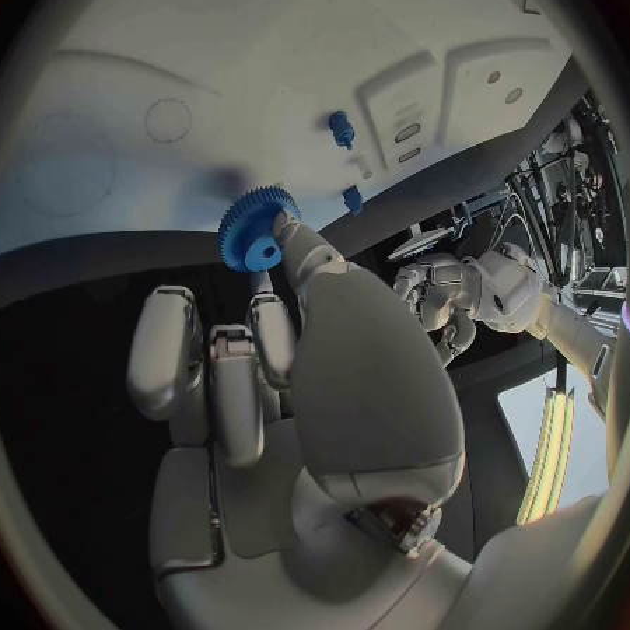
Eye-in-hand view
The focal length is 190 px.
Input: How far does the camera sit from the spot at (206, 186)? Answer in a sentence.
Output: The spot at (206, 186) sits 0.109 meters from the camera.
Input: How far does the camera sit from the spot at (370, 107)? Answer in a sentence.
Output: The spot at (370, 107) sits 0.088 meters from the camera.
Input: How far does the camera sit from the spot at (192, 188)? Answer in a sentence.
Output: The spot at (192, 188) sits 0.103 meters from the camera.
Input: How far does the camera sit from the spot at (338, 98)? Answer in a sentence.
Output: The spot at (338, 98) sits 0.084 meters from the camera.
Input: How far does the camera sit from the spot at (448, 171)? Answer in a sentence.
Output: The spot at (448, 171) sits 0.222 meters from the camera.
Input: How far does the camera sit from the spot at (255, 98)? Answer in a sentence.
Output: The spot at (255, 98) sits 0.068 meters from the camera.
